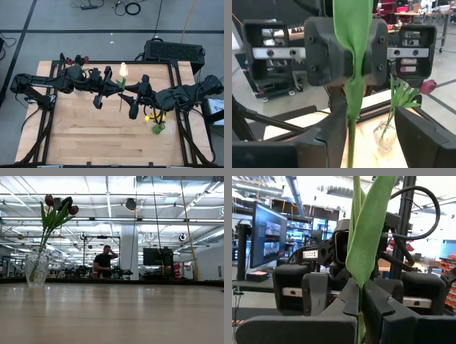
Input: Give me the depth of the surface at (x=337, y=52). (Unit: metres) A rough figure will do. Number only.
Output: 0.1
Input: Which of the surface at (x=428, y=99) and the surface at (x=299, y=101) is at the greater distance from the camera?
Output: surface at (x=299, y=101)
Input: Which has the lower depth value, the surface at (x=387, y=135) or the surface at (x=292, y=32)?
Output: surface at (x=387, y=135)
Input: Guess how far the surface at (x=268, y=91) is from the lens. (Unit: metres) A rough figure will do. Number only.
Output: 2.7
